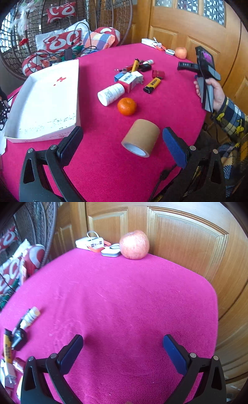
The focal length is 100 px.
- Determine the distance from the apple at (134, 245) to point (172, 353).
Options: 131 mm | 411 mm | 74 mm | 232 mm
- 232 mm
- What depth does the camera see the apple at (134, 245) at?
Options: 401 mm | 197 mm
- 197 mm
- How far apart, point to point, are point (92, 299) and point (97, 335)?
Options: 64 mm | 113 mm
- 64 mm
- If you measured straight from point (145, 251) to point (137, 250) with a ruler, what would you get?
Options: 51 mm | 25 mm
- 25 mm
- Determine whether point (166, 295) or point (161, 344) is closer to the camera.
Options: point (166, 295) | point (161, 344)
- point (161, 344)
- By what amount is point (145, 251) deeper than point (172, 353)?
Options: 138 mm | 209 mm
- 138 mm
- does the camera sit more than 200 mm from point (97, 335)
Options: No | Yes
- No
